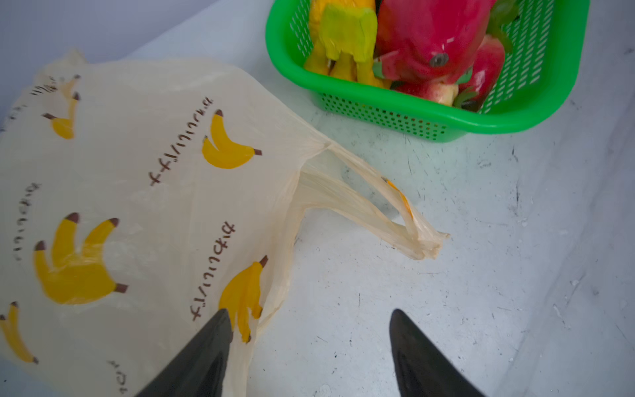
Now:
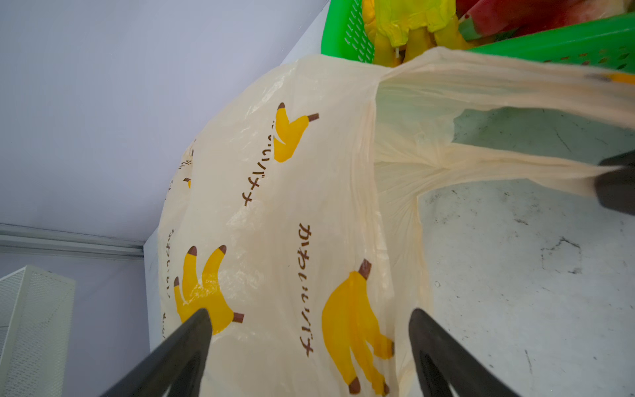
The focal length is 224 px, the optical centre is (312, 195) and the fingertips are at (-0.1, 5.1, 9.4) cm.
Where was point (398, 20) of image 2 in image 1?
[335, 40]
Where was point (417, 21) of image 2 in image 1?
[348, 48]
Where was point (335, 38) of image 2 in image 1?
[281, 21]
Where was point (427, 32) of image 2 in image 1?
[352, 60]
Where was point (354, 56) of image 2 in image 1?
[294, 43]
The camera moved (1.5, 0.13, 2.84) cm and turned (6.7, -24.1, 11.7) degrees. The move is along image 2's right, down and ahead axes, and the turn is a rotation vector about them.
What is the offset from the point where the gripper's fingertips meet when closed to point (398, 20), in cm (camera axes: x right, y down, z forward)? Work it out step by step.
Same point in image 1: (335, 40)
Lens distortion: small
Corrected for the turn = (335, 40) rotated by (-6.7, 24.1, -11.7) degrees = (401, 51)
Parallax in y = 51 - 20 = 31 px
Pixels from centre = 51 - 195 = -144 px
Depth = (focal length * move down - pixels from centre * move ahead) / parallax = (224 * 0.13 - (-144) * 2.84) / 31 = (29.12 - (-408.96)) / 31 = 438.08 / 31 = 14.1 cm
Right of the camera: about 5.5 cm
Down from the camera: about -10.3 cm
Offset = (right, down, depth) - fingertips = (5.5, -10.3, 14.1) - (-0.1, 5.1, 9.4) = (5.6, -15.4, 4.7) cm
If I closed now, would that point be between the fingertips? no
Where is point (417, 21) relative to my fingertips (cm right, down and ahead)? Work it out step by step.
Same point in image 1: (348, 48)
Lens distortion: small
Corrected for the turn = (348, 48) rotated by (-6.7, 24.1, -11.7) degrees = (418, 52)
Parallax in y = 52 - 21 = 31 px
Pixels from centre = 52 - 195 = -143 px
Depth = (focal length * move down - pixels from centre * move ahead) / parallax = (224 * 0.13 - (-143) * 2.84) / 31 = (29.12 - (-406.12)) / 31 = 435.24 / 31 = 14.0 cm
Right of the camera: about 6.7 cm
Down from the camera: about -10.2 cm
Offset = (right, down, depth) - fingertips = (6.7, -10.2, 14.0) - (-0.1, 5.1, 9.4) = (6.8, -15.3, 4.6) cm
If I closed now, would that point be between the fingertips? no
